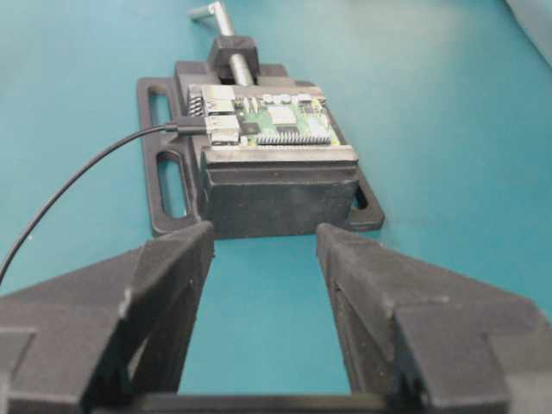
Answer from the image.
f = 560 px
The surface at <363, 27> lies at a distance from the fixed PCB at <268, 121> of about thirty-five centimetres.
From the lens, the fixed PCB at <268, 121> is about thirty-eight centimetres away.
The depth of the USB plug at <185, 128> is thirty-four centimetres.
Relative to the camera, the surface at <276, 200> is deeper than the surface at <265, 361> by five centimetres.
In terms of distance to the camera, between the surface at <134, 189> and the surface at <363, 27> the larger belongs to the surface at <363, 27>.
